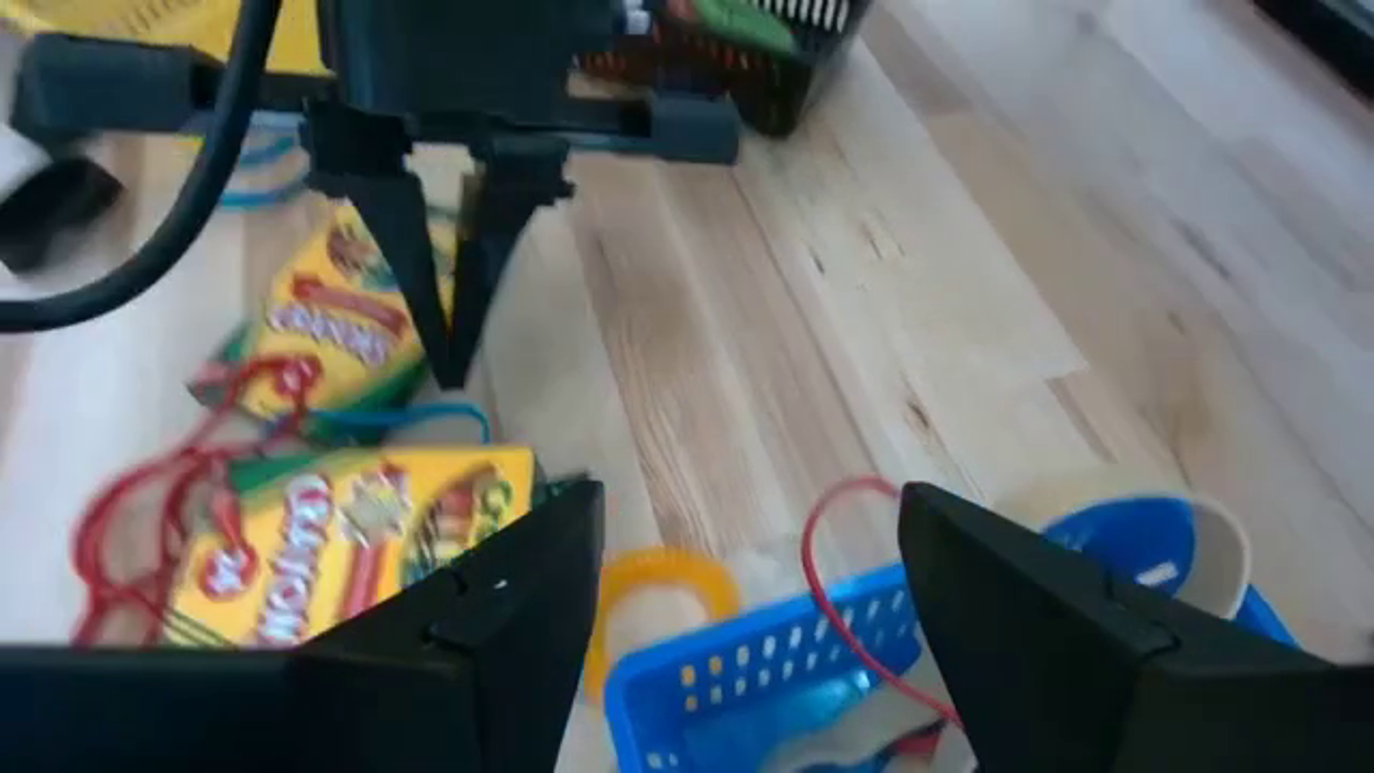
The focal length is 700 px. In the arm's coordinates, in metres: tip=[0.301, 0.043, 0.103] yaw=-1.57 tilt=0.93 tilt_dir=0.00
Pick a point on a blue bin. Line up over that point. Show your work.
Blue bin: at (812, 658)
Going straight down, the gripper lands at: (731, 620)
Error right in the image ≈ 0.024 m
Error up in the image ≈ -0.002 m
Image right, in the arm's axes = (cos(yaw), sin(yaw)) = (cos(-1.57), sin(-1.57)) = (0.001, -1.000)
Image up, in the arm's axes = (-sin(yaw), cos(yaw)) = (1.000, 0.001)
Move = error right × image right + error up × image up = 0.024 × (0.001, -1.000) + (-0.002) × (1.000, 0.001) = (-0.002, -0.024) m
Goal = tip + move = (0.301, 0.043) + (-0.002, -0.024) = (0.299, 0.019) m
Length of the move = √((-0.002)² + (-0.024)²) = 0.024 m
Lined up already (within 0.02 m)? 0.024 ≥ 0.02, so no
